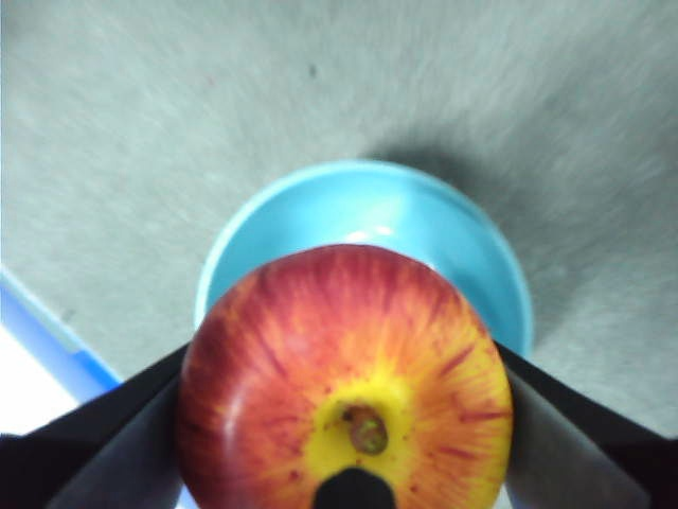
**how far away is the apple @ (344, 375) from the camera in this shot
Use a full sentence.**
The image puts the apple @ (344, 375) at a depth of 8.2 cm.

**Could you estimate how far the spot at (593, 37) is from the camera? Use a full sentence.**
In camera coordinates, the spot at (593, 37) has a depth of 20.4 cm.

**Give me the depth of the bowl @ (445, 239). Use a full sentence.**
The bowl @ (445, 239) sits 19.7 cm from the camera.

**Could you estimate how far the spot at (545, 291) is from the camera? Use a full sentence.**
The estimated depth of the spot at (545, 291) from the camera is 21.9 cm.

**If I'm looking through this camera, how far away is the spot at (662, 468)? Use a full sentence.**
From where the picture was taken, the spot at (662, 468) is about 6.4 cm away.

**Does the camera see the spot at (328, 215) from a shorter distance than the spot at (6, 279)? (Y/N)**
Y

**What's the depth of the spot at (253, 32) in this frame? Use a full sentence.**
The camera sees the spot at (253, 32) at a depth of 22.2 cm.

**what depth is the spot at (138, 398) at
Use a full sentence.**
Judging by eye, the spot at (138, 398) is 9.1 cm from the camera.

